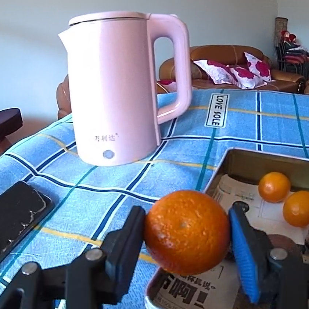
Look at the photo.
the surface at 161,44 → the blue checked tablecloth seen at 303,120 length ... 241cm.
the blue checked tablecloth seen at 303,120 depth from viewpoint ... 34cm.
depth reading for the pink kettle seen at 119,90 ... 29cm.
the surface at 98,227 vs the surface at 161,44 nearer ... The surface at 98,227.
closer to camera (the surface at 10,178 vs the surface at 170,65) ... The surface at 10,178.
